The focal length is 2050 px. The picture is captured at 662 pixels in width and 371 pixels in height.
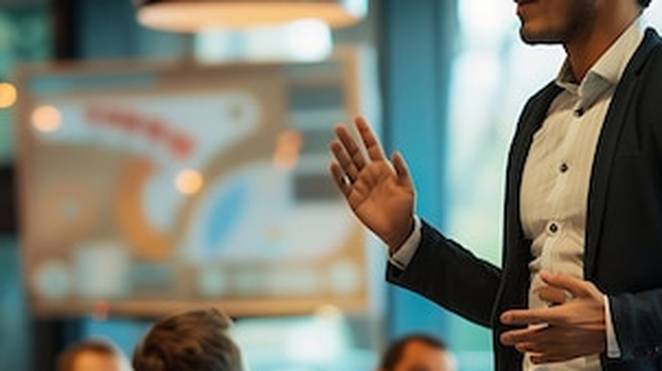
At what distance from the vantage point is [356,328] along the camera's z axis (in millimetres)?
7726

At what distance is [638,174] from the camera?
2520mm

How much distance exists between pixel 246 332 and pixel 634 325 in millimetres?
5578

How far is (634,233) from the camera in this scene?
2.53 metres

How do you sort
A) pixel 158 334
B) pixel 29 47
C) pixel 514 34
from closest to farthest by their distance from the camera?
pixel 158 334
pixel 514 34
pixel 29 47

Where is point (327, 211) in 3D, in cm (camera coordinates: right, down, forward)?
(-1, 9, 738)

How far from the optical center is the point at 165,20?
20.4 ft

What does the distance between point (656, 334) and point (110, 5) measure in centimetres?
625

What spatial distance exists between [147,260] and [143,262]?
2cm

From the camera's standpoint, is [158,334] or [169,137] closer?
[158,334]

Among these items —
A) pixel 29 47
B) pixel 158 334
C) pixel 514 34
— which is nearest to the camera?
pixel 158 334

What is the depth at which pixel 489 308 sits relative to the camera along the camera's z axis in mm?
2748

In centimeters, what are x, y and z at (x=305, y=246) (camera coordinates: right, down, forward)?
(-9, 22, 738)

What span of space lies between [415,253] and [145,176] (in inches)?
199

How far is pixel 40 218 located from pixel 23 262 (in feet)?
0.70

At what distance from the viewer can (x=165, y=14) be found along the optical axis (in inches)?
240

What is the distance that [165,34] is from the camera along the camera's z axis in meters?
8.25

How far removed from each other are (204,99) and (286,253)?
68cm

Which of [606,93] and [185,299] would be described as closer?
[606,93]

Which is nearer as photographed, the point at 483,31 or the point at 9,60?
the point at 483,31

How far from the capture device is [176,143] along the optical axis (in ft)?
25.3

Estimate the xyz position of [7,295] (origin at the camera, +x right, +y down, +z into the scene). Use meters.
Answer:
(-1.38, 0.47, 8.73)

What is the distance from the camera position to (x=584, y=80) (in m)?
2.65
